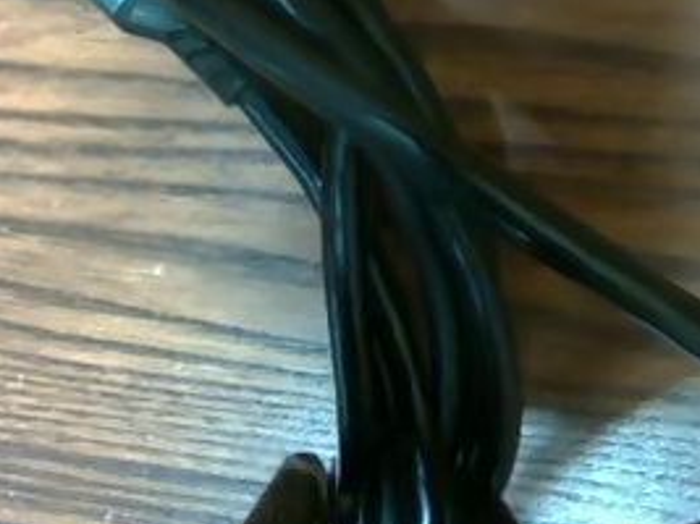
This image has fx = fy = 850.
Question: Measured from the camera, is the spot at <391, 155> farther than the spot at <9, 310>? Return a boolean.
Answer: false

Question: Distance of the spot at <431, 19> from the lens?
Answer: approx. 91mm

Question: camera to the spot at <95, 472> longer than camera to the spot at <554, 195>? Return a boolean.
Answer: true

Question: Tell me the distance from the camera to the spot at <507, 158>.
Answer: approx. 95mm

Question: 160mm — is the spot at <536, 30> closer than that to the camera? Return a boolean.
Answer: true

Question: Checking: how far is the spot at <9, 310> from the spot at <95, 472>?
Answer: approx. 26mm

